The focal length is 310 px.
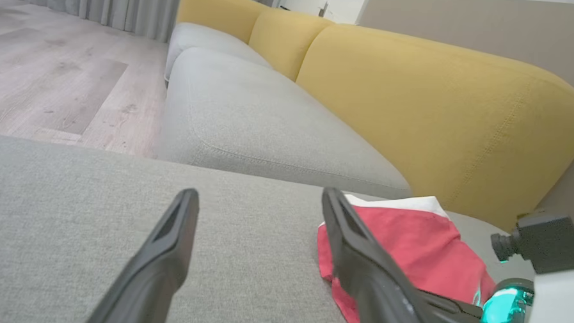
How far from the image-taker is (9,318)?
143mm

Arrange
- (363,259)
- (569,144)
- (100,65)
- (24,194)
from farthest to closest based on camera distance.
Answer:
(100,65) → (569,144) → (24,194) → (363,259)

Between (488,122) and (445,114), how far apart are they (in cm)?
10.7

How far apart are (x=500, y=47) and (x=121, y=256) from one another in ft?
4.11

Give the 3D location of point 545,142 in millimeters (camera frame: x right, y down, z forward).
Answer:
(567, -40, 724)

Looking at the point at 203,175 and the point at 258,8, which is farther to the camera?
the point at 258,8

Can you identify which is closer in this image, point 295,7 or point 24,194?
point 24,194

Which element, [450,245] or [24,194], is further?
[450,245]

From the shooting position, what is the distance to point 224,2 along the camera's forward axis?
2.50 m

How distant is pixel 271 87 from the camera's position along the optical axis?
1.05m

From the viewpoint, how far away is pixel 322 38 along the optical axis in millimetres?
1507

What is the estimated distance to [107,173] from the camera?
0.30m

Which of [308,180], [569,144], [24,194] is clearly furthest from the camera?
[569,144]

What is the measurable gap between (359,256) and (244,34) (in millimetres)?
2778

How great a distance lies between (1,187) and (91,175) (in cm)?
7.1

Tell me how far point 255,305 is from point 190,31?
208.9 cm

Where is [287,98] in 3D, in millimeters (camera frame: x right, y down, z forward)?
(1, -197, 995)

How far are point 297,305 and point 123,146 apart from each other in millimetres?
1051

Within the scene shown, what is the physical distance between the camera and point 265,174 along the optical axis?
600mm

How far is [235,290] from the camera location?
217 millimetres

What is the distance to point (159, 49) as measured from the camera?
9.067 ft

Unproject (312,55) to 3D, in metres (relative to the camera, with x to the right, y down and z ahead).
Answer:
(0.122, -0.512, 1.560)

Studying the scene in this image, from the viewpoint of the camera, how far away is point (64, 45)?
191.5 centimetres
